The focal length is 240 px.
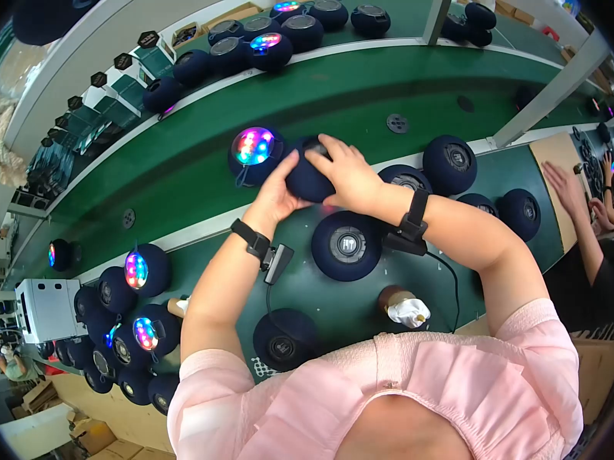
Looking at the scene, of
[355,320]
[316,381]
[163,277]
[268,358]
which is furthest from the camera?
[163,277]

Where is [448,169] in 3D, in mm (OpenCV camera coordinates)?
(298, -127, 420)

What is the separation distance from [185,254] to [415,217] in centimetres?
52.2

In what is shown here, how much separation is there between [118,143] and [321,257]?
0.83 m

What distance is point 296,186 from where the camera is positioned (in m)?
0.42

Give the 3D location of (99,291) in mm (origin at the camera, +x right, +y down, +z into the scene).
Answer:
(-595, 175, 463)

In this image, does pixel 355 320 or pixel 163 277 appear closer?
pixel 355 320

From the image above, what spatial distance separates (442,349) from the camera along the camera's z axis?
7.95 inches

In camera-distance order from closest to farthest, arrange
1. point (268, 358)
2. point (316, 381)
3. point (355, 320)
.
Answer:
1. point (316, 381)
2. point (268, 358)
3. point (355, 320)

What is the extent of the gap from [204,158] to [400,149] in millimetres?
531

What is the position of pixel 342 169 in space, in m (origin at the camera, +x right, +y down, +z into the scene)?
(0.052, -0.089, 0.337)

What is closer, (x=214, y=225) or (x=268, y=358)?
(x=268, y=358)

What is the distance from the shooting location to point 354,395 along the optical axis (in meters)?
0.19

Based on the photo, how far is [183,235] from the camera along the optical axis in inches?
21.43

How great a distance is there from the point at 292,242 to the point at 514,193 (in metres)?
0.57

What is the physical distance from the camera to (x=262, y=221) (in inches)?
14.35

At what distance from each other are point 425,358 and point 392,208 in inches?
7.75

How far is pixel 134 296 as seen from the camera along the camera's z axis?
1.744 feet

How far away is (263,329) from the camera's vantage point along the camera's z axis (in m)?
0.42

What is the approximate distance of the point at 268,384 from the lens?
193 millimetres

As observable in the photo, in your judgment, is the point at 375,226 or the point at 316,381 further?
the point at 375,226

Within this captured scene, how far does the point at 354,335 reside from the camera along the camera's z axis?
460 mm

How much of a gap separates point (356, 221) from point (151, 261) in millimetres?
528
